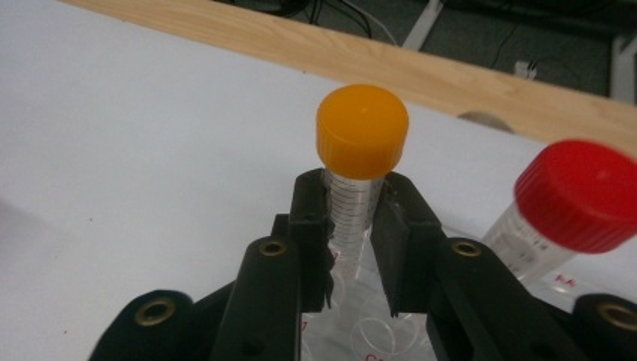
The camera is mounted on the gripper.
What's the camera depth reading for the orange cap seen at (362, 131)? Report lengths in cm.
5.9
How far into the scene is the red-capped tube seen at (577, 196), counting from the camera? Report lengths in cm.
5.9
I'm trying to figure out how much farther back the spot at (242, 107) is than the spot at (550, 224). Any idea? Report lengths in cm.
18.9
Which of the spot at (158, 184) and the spot at (301, 223) is at the greater distance from the camera?
spot at (158, 184)
I'm trying to figure out if the spot at (17, 286) or the spot at (421, 273) is closer to the camera. Which?
spot at (421, 273)
distance camera the spot at (619, 173)
Report lengths in cm.
6.0
Can you estimate how far the orange cap seen at (362, 131) is from the red-capped tube seen at (577, 196)? Report lengths in cm.
4.1
